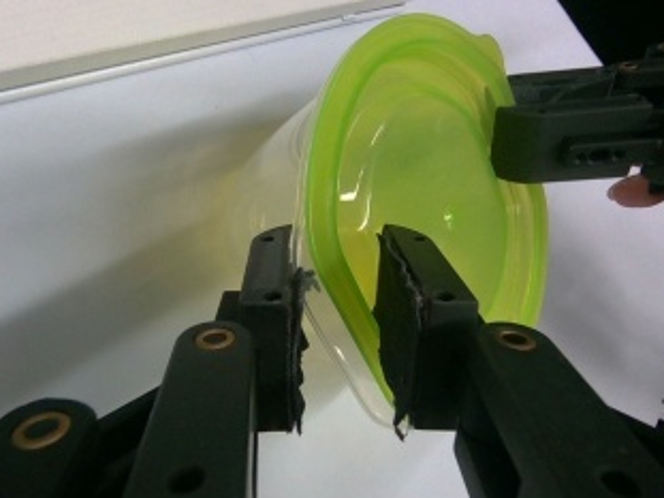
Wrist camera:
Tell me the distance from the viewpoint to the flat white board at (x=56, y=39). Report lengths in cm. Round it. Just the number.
14
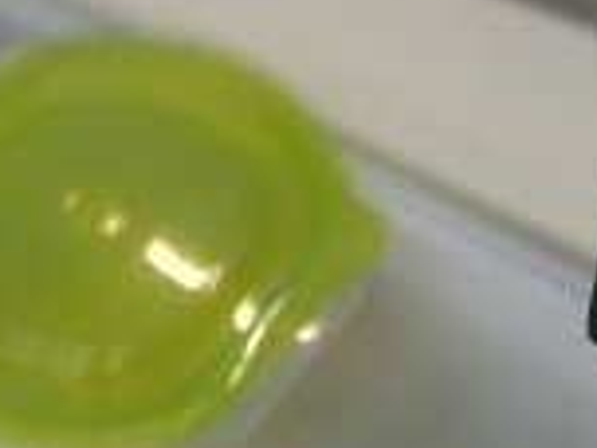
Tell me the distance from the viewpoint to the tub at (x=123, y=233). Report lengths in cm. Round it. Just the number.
17
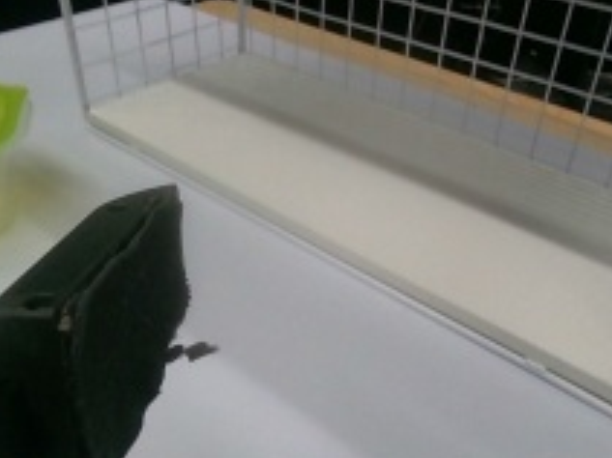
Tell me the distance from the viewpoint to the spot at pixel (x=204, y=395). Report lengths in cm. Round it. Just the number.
27
